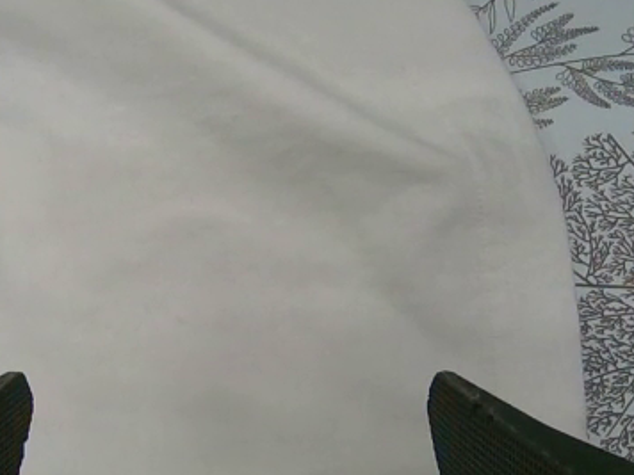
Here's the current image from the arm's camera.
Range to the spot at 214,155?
24 centimeters

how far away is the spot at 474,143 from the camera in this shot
22 centimeters

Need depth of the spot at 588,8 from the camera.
22 centimeters

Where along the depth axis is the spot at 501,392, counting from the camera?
22 centimeters

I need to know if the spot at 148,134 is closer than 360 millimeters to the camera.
Yes

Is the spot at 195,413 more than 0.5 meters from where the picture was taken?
No

